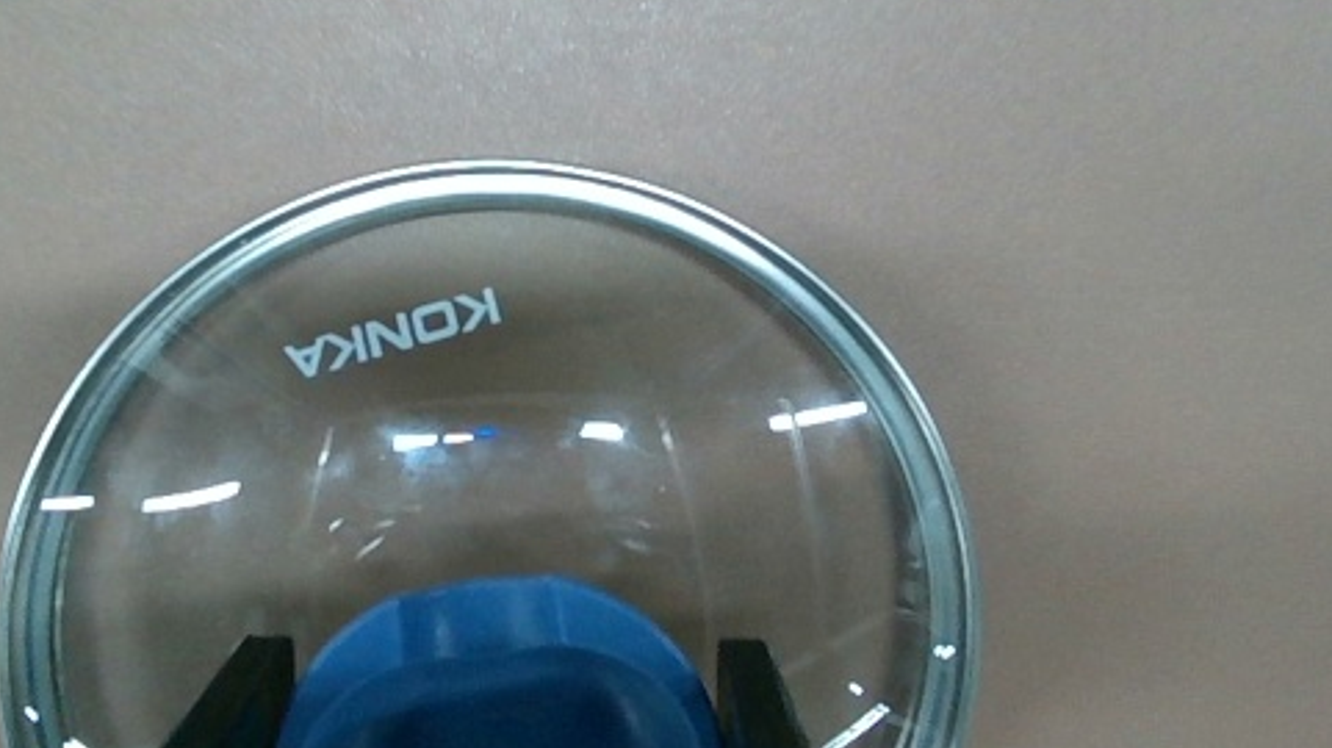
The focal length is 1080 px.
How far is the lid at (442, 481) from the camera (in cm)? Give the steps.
Real span ≈ 16.2 cm
Opposite edges: (27, 479), (954, 484)
Span in pixels = √((954 − 27)² + (484 − 479)²) = 927 px
Depth = focal length × real span ÷ span in pixels = 1080 × 16.2 ÷ 927 = 18.9 cm
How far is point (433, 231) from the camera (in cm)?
18.9
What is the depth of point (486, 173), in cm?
19.1
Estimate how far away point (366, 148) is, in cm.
19.3
